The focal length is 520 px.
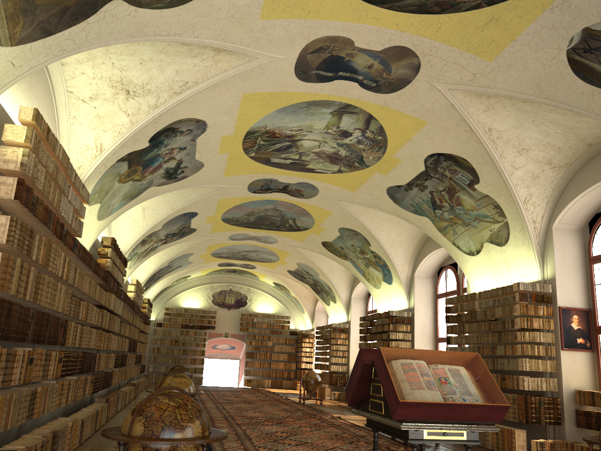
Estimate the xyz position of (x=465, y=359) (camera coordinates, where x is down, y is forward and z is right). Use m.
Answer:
(1.43, 6.04, 1.91)

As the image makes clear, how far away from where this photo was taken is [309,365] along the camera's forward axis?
3405cm

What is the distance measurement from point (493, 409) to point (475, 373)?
46cm

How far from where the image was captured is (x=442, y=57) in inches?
380

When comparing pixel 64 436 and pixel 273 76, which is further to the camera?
pixel 273 76

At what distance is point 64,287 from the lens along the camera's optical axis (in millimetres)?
9229

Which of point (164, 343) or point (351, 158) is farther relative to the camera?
point (164, 343)

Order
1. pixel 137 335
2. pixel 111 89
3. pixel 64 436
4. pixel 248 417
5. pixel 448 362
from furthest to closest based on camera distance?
pixel 137 335
pixel 248 417
pixel 111 89
pixel 64 436
pixel 448 362

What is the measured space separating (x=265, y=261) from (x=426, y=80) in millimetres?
21014

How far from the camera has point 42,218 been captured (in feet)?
24.7

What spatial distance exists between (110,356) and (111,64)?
974cm

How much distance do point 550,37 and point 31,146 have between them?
26.2 feet

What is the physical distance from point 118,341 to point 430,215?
36.3ft

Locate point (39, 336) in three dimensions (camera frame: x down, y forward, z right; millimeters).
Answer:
(1533, 7913, -3967)

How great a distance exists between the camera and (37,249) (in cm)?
740

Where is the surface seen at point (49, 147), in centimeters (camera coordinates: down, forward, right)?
(-128, 751, -362)

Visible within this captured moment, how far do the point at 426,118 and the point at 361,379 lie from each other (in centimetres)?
713

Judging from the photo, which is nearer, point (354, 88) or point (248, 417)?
point (354, 88)

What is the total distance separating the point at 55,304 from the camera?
28.5ft

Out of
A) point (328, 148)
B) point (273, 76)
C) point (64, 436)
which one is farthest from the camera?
point (328, 148)

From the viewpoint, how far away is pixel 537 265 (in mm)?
12782

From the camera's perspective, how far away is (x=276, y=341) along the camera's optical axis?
116 ft

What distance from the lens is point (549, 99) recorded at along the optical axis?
9611 millimetres
